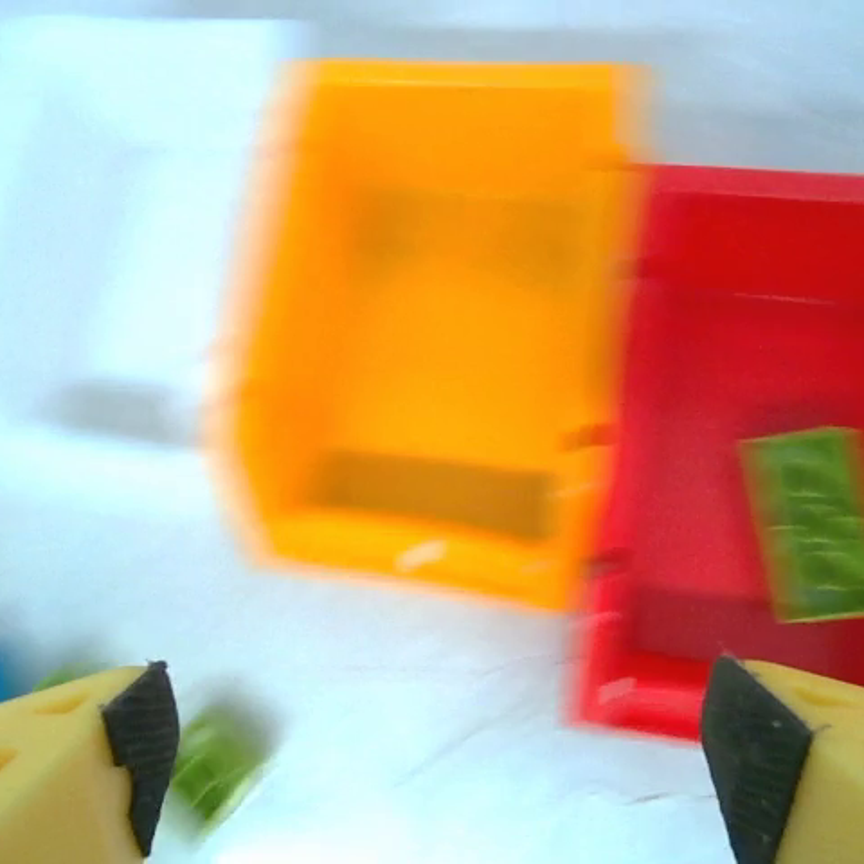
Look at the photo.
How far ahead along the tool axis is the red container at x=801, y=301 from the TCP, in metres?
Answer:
0.198
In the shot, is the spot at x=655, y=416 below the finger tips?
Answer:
No.
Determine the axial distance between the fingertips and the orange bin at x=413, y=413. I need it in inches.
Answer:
8.0
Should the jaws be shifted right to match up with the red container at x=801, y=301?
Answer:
Yes.
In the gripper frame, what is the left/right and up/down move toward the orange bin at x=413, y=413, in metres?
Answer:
left 0.008, down 0.051
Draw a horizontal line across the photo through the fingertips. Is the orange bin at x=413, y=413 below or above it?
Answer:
Above.
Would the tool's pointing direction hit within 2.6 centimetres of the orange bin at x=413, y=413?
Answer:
No.
